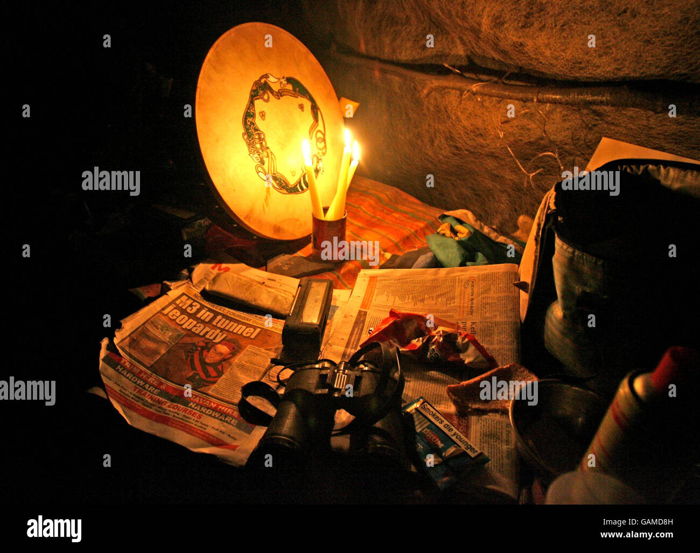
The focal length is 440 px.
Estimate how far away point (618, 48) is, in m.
0.65
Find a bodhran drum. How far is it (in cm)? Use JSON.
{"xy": [266, 128], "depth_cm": 80.6}
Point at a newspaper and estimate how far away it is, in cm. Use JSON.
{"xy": [196, 360], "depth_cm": 62.7}
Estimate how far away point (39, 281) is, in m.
0.82
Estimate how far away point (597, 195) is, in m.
0.55
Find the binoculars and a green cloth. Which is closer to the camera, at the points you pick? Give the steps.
Binoculars: at (326, 401), depth ≈ 50.0 cm
Green cloth: at (469, 247), depth ≈ 82.7 cm
Compare the depths: 50.0 < 82.7
Closer: binoculars
